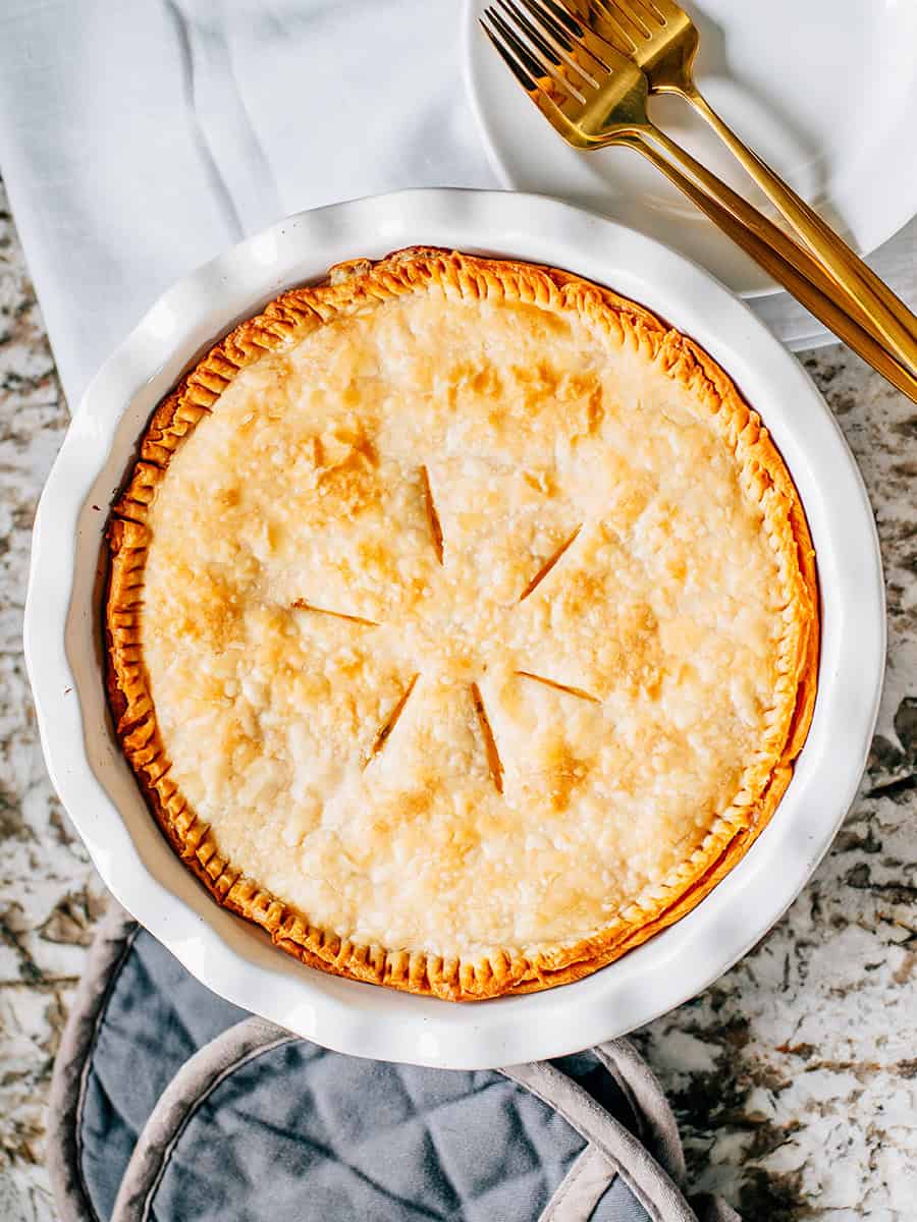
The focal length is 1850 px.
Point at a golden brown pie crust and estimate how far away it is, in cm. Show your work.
Position in the image: (618, 334)
Endpoints: (453, 994), (460, 255)
Apparent size = √((460 − 453)² + (994 − 255)²) = 739 px
True size ≈ 23.2 cm
Depth = focal length × true size / apparent size = 1850 × 23.2 / 739 = 58.1 cm
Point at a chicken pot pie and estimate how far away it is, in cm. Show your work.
Position in the image: (460, 622)
Endpoints: (392, 256), (527, 989)
Apparent size = √((527 − 392)² + (989 − 256)²) = 745 px
True size ≈ 23.2 cm
Depth = focal length × true size / apparent size = 1850 × 23.2 / 745 = 57.6 cm
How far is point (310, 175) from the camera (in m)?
0.64
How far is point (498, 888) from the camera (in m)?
0.58
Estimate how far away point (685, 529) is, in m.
0.57
